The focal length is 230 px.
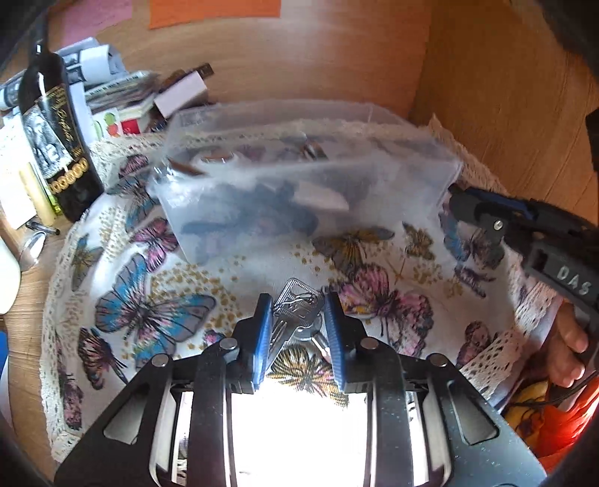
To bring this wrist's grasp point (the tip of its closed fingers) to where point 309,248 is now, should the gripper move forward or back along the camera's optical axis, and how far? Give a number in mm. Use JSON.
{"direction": "forward", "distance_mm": 47}

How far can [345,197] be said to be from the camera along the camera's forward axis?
6.32 inches

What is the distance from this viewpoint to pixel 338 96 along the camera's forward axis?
369mm

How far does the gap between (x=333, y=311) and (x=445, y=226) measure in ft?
0.639

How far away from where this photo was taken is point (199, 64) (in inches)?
10.02

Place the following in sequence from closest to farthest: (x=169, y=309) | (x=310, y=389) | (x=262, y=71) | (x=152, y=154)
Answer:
1. (x=310, y=389)
2. (x=169, y=309)
3. (x=152, y=154)
4. (x=262, y=71)

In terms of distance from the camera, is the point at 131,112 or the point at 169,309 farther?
the point at 131,112

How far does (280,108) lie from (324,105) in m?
0.054

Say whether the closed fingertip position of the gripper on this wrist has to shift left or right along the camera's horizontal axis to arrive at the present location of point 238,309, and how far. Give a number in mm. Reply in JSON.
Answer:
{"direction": "left", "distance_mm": 39}

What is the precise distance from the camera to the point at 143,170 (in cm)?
22.1

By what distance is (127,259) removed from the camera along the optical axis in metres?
0.150

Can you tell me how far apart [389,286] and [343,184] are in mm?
83

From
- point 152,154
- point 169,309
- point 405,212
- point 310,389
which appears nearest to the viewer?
point 310,389

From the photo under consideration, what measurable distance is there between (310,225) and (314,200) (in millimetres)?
25

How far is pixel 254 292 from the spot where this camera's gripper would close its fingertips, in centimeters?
3.6

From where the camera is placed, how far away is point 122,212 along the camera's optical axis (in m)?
0.181

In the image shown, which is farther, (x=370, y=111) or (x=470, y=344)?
(x=370, y=111)

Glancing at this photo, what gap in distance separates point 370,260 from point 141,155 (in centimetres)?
28.9

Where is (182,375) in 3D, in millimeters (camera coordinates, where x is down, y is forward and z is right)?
(47, 63, -41)

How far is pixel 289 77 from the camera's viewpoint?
1.048 feet

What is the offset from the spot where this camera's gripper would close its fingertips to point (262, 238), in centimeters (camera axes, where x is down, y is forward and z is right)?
(-3.8, 3.5, -2.6)

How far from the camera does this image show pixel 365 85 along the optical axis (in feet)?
1.185

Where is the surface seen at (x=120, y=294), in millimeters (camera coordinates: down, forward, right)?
(39, 129, -133)

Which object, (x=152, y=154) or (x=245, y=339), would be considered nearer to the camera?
(x=245, y=339)

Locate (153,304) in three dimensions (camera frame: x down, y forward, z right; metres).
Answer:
(0.043, 0.131, -0.101)

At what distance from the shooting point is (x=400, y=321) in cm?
14.4

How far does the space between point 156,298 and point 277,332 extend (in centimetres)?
9.0
